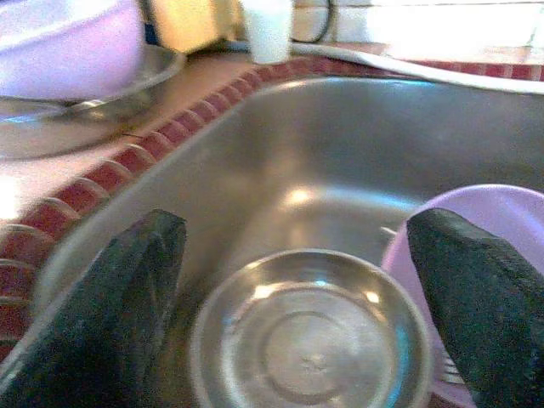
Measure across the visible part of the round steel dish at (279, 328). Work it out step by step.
Physical span ≈ 16.1 cm
Endpoints: (192, 328), (424, 328)
Span in pixels = 424 - 192 = 232 px
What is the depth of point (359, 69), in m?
0.316
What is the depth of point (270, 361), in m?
0.258
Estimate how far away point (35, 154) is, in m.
0.205
